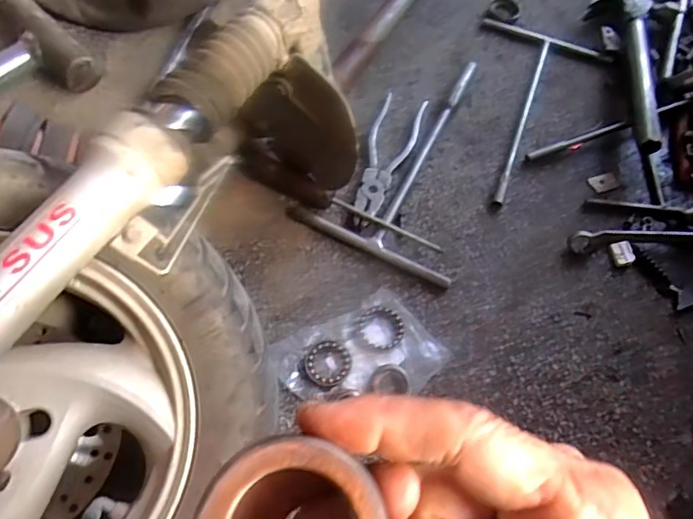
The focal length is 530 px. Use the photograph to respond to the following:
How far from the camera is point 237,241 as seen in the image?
0.554m

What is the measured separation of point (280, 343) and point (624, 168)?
1.488 ft

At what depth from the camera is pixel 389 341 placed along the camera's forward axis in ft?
1.673

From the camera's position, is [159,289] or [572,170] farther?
[572,170]

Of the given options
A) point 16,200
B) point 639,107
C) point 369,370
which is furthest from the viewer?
point 639,107

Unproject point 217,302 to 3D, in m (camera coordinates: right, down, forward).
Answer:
(-0.097, 0.033, 0.400)

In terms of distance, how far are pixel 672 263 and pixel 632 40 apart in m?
0.301

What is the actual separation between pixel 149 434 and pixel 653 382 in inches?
18.31

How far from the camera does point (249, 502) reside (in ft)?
0.573

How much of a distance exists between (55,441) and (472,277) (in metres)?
0.394

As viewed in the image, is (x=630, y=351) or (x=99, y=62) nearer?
(x=630, y=351)

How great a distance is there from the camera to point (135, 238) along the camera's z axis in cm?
34.2

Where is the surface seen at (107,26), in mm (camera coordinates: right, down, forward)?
(-295, -288, 657)

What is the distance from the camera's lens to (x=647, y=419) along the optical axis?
499 mm

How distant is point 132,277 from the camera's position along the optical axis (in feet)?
1.276

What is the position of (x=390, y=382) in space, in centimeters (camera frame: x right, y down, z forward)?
(4.2, 11.7, 49.8)

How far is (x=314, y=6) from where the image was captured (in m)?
0.436

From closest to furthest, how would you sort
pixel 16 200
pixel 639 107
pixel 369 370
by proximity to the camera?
pixel 16 200 → pixel 369 370 → pixel 639 107

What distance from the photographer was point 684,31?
27.54 inches

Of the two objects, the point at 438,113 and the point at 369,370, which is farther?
the point at 438,113

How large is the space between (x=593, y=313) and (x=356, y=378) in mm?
257

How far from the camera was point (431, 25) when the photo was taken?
2.300 feet

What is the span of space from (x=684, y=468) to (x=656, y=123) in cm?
35.9
